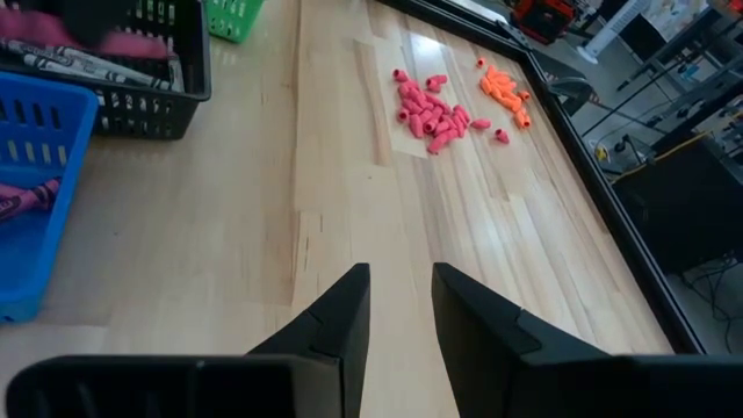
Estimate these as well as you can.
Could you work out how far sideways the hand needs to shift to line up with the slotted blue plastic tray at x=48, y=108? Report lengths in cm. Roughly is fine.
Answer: 17 centimetres to the left
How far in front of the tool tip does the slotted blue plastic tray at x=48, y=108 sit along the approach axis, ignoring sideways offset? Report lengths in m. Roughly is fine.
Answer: 0.10 metres
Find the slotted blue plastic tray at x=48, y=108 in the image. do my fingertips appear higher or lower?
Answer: lower
